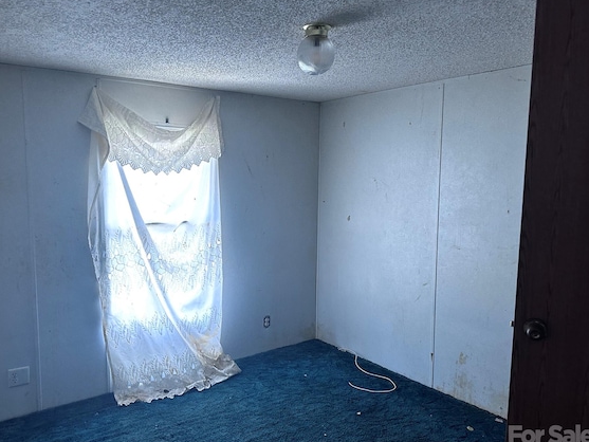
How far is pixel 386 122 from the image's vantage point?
3652 millimetres

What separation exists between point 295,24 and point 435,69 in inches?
49.5

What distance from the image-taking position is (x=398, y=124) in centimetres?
357

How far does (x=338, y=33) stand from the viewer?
7.09 feet

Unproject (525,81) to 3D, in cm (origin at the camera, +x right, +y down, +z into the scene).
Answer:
(134, -81, 280)

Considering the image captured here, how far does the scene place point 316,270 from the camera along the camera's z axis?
4.35 meters

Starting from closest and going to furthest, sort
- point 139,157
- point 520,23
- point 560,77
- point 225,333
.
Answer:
point 560,77
point 520,23
point 139,157
point 225,333

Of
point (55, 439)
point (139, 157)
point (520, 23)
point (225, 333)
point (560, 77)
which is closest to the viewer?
point (560, 77)

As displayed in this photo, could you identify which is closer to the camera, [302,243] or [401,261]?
[401,261]

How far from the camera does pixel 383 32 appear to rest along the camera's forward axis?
2.16 m

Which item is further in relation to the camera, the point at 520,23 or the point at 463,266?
the point at 463,266

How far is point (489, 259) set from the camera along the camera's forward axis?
119 inches

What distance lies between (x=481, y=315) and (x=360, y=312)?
1095 mm

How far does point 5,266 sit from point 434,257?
9.14ft

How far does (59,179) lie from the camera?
2.95m

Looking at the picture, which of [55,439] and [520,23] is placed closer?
[520,23]

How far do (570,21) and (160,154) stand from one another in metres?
2.50

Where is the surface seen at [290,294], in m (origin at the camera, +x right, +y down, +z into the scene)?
(-0.04, 0.66, 4.18)

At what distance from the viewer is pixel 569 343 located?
4.69 feet

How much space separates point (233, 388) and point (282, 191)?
1.66 meters

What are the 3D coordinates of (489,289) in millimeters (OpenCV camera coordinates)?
(1237, 435, 3026)

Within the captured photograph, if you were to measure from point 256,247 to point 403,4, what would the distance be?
2.47m

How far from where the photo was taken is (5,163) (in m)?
2.76
